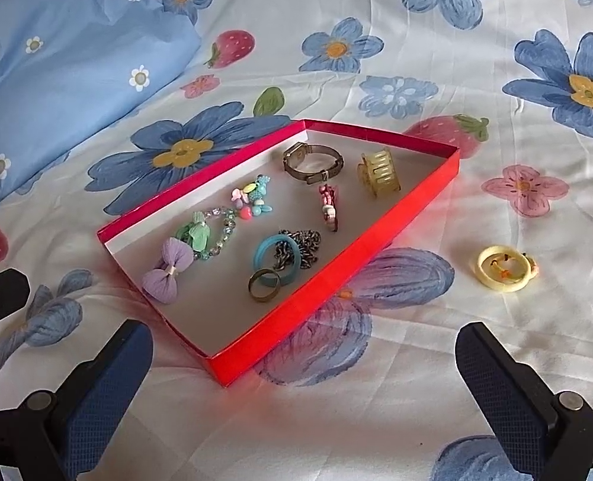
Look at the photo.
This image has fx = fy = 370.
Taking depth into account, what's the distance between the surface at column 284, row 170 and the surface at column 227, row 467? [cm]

30.5 cm

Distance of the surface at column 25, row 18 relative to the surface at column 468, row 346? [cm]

90.4 cm

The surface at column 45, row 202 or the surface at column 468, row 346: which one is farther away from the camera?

The surface at column 45, row 202

